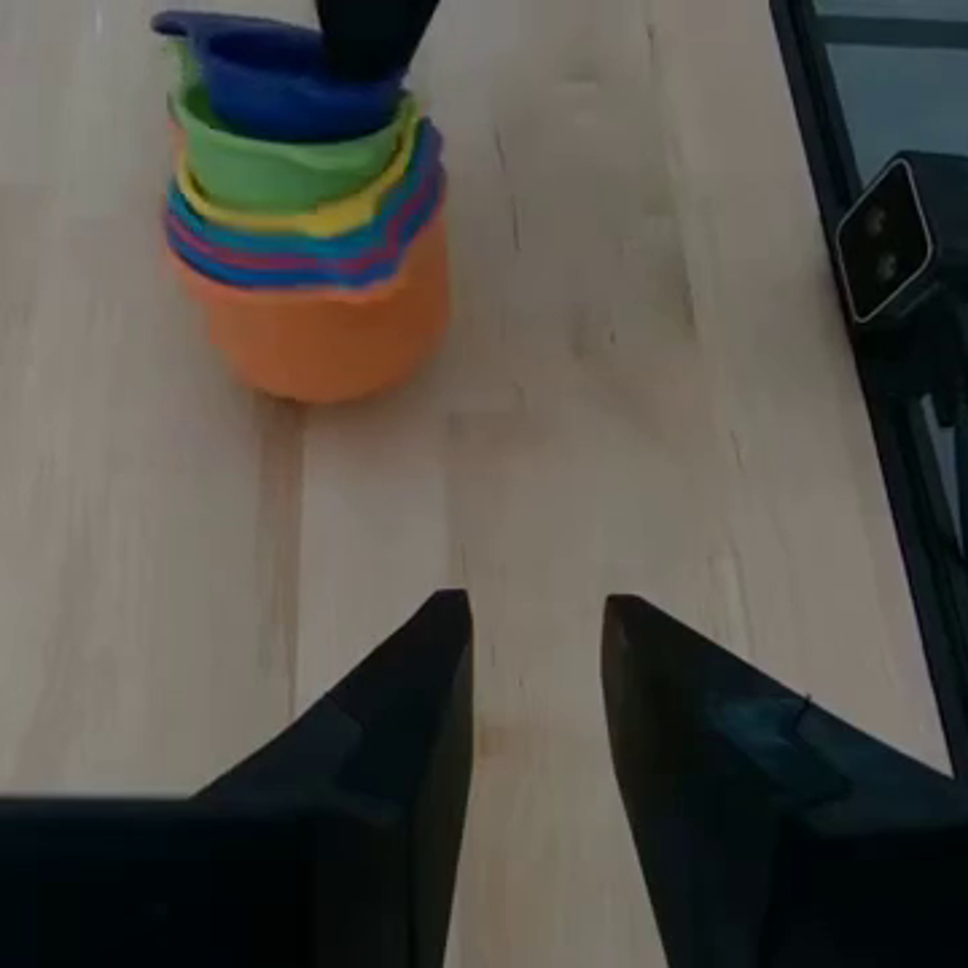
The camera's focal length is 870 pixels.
The green cup at pixel (262, 176): how do the jaws need to move on all three axes to get there, in cm?
6.4 centimeters left, 5.6 centimeters up and 13.8 centimeters forward, gripper frame.
